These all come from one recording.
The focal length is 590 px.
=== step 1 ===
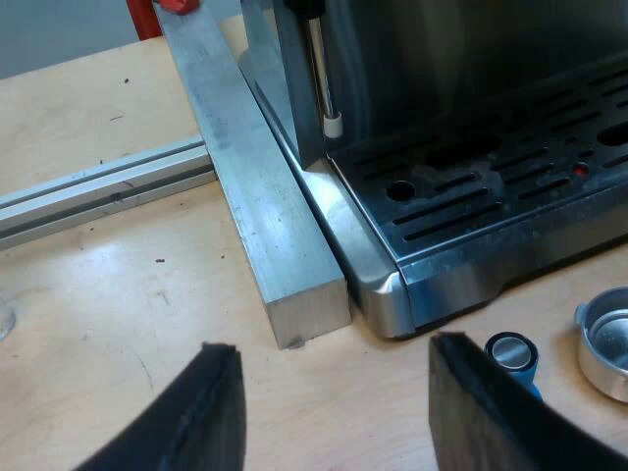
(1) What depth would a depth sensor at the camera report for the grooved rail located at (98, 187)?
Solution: roughly 476 mm
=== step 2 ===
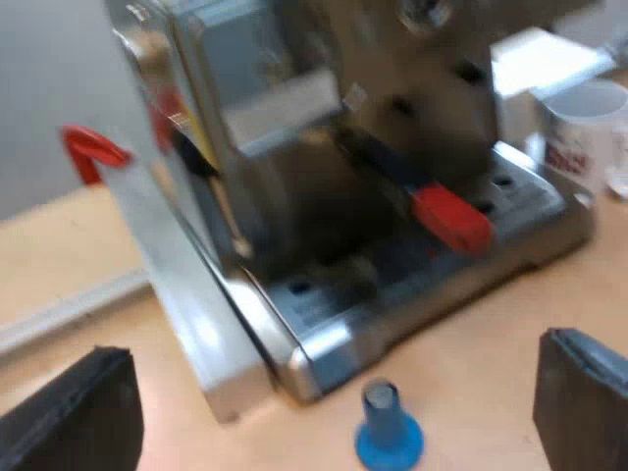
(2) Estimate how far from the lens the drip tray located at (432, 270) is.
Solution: roughly 497 mm
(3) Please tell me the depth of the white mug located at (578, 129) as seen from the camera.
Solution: roughly 558 mm
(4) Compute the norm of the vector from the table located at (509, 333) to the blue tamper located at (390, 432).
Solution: roughly 155 mm
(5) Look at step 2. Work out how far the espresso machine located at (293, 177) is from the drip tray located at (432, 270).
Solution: roughly 143 mm
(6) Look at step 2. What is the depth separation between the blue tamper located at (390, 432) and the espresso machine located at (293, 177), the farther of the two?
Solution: roughly 105 mm
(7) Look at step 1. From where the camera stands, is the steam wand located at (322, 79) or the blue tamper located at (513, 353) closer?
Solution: the blue tamper
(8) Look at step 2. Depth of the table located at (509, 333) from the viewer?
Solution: roughly 504 mm
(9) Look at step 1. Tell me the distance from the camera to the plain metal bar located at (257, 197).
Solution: roughly 414 mm
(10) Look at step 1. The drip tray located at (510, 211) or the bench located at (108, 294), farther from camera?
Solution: the bench
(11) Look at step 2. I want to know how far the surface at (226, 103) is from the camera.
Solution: roughly 331 mm
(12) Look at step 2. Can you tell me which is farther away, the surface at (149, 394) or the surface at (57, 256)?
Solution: the surface at (57, 256)
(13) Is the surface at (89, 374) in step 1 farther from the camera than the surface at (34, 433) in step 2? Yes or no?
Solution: yes
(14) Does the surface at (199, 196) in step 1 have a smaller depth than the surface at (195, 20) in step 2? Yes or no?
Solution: no
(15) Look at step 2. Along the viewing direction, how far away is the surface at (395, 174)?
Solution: roughly 367 mm
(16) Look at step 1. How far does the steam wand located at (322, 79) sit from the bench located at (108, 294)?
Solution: roughly 219 mm
